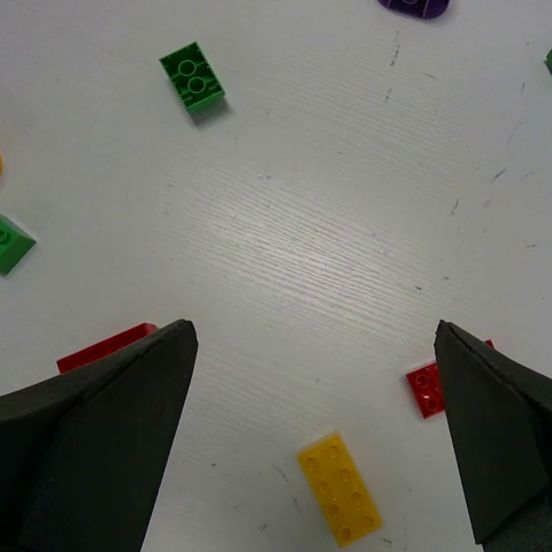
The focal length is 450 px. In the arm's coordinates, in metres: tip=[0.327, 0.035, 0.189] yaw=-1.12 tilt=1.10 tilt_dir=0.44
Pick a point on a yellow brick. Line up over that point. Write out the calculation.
Yellow brick: pixel (339, 489)
Where the gripper would land: (319, 358)
Error right in the image ~ 0.015 m
Error up in the image ~ -0.085 m
Image right, in the arm's axes = (cos(yaw), sin(yaw)) = (cos(-1.12), sin(-1.12)) = (0.436, -0.900)
Image up, in the arm's axes = (-sin(yaw), cos(yaw)) = (0.900, 0.436)
Move = error right * image right + error up * image up = 0.015 * (0.436, -0.900) + (-0.085) * (0.900, 0.436) = (-0.070, -0.051) m
Goal = tip + move = (0.327, 0.035) + (-0.070, -0.051) = (0.257, -0.016) m
Distance to move = sqrt((-0.070)**2 + (-0.051)**2) = 0.087 m
Lined up before moving (within 0.02 m)? 0.087 >= 0.02, so no
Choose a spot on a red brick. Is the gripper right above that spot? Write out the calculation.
Red brick: pixel (428, 388)
Where the gripper would land: (319, 358)
Error right in the image ~ 0.075 m
Error up in the image ~ -0.021 m
Image right, in the arm's axes = (cos(yaw), sin(yaw)) = (cos(-1.12), sin(-1.12)) = (0.436, -0.900)
Image up, in the arm's axes = (-sin(yaw), cos(yaw)) = (0.900, 0.436)
Move = error right * image right + error up * image up = 0.075 * (0.436, -0.900) + (-0.021) * (0.900, 0.436) = (0.014, -0.077) m
Goal = tip + move = (0.327, 0.035) + (0.014, -0.077) = (0.341, -0.042) m
Distance to move = sqrt(0.014**2 + (-0.077)**2) = 0.078 m
Lined up (within 0.02 m)? 0.078 >= 0.02, so no
